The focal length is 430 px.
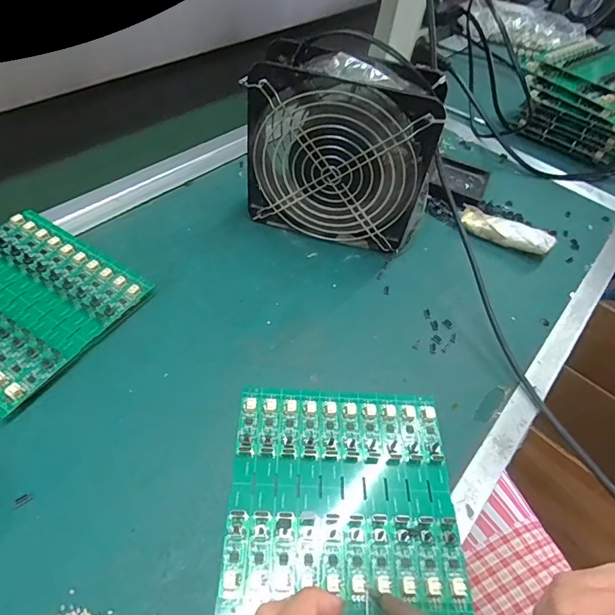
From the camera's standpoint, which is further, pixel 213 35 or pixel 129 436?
pixel 213 35

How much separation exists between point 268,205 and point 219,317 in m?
0.13

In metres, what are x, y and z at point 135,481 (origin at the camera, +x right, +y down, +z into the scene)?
(-0.107, 0.109, 0.269)

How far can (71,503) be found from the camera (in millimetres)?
257

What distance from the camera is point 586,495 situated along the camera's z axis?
0.63 metres

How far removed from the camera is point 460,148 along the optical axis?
22.17 inches

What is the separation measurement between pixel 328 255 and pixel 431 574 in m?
0.27

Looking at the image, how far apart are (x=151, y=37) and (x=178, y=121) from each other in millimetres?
132

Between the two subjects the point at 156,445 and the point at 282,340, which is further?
the point at 282,340

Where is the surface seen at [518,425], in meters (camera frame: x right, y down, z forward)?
(0.155, 0.086, 0.316)

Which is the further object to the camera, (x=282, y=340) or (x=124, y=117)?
(x=124, y=117)

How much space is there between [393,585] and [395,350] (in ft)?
0.54

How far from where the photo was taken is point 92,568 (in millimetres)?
237

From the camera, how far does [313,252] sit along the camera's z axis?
0.41 metres

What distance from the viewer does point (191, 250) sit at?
39.6 cm

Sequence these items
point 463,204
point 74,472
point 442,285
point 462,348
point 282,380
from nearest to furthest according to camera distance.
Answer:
point 74,472 < point 282,380 < point 462,348 < point 442,285 < point 463,204

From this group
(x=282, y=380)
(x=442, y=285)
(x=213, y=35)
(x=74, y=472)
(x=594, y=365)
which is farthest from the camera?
(x=594, y=365)

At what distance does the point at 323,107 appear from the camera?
329mm

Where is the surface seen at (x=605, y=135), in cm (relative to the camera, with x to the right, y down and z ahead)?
(36.5, -21.0, 52.9)

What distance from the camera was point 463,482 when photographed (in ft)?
0.95

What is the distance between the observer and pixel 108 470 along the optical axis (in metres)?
0.27

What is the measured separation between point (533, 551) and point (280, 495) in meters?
0.32

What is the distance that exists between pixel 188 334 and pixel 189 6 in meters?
0.57
